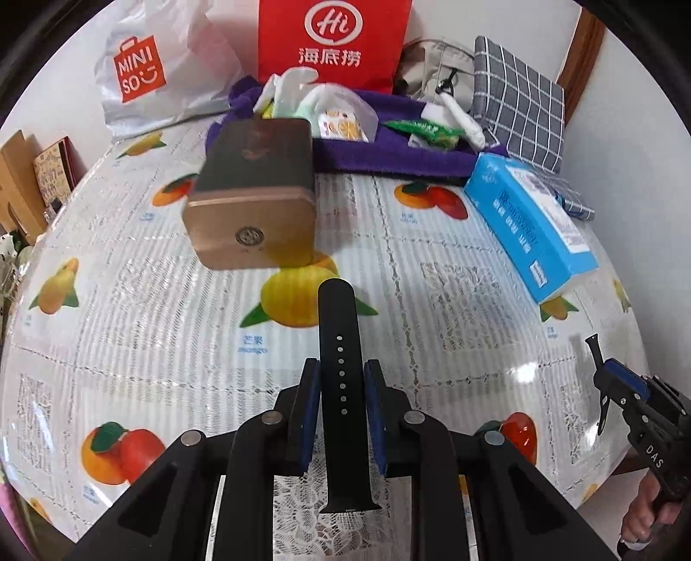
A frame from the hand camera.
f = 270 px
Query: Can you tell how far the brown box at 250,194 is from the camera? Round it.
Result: The brown box at 250,194 sits about 13 cm away.
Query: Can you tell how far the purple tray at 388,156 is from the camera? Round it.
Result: The purple tray at 388,156 sits about 23 cm away.
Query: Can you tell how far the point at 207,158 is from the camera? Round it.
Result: The point at 207,158 sits about 15 cm away.
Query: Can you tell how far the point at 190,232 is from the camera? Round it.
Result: The point at 190,232 sits about 14 cm away.
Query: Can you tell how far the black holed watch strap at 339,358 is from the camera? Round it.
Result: The black holed watch strap at 339,358 sits about 13 cm away.
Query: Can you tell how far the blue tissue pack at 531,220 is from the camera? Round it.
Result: The blue tissue pack at 531,220 sits about 18 cm away.
